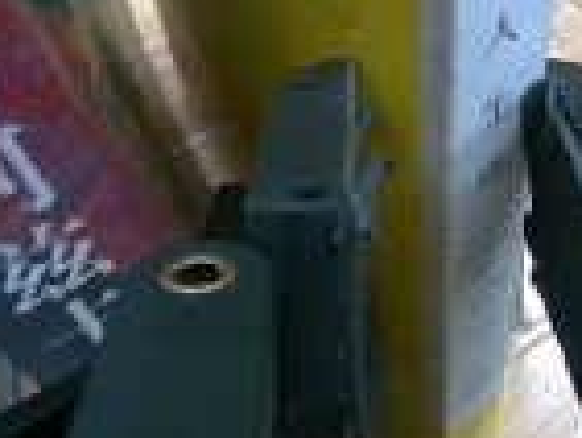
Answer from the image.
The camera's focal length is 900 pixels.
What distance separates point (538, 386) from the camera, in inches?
7.8

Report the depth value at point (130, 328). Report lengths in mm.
69

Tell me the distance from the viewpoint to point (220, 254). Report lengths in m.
0.077

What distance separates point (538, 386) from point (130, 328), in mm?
148

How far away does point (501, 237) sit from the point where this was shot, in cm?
10.9

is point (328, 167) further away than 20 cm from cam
no

